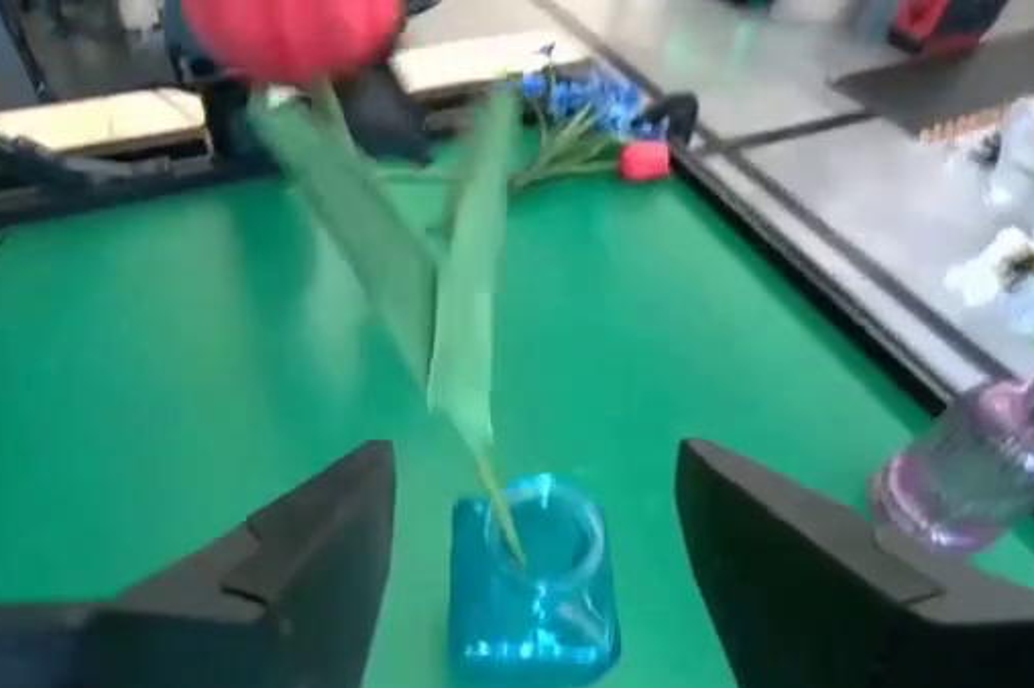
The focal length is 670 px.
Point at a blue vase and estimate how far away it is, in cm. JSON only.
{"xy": [530, 613], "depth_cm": 25.1}
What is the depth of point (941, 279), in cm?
195.0
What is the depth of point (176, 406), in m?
0.434
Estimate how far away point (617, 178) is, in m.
0.621
